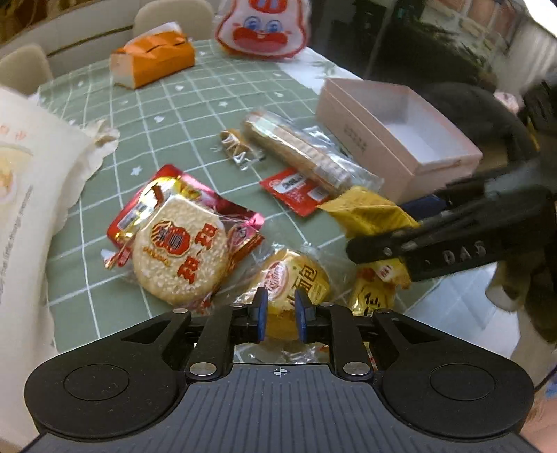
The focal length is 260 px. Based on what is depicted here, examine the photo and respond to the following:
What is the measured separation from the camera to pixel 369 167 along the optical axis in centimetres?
31.4

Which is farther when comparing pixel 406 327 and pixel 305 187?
pixel 305 187

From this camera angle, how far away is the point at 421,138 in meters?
0.412

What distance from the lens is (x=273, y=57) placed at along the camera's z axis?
1.654 ft

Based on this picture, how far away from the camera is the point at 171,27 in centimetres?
37.4

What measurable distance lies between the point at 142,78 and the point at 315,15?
10.063ft

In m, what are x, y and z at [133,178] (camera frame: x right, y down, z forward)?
(-0.164, -0.058, 0.255)

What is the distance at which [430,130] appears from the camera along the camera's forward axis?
0.393m

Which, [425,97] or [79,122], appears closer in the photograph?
[79,122]

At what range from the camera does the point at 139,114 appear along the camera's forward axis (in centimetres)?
32.7

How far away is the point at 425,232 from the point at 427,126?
390 mm

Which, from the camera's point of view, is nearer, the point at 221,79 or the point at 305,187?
the point at 305,187

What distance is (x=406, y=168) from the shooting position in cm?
25.8

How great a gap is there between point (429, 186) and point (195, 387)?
0.340 m

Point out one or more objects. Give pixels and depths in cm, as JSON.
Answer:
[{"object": "round rice cracker", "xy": [179, 252], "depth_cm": 17.9}, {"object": "small bread pack", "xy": [296, 278], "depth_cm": 17.7}, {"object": "red packet", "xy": [222, 205], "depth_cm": 21.5}]

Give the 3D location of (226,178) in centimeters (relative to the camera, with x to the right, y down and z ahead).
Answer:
(-5.8, -5.6, 27.5)

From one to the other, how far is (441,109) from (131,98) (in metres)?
0.771

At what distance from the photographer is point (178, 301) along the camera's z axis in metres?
0.172
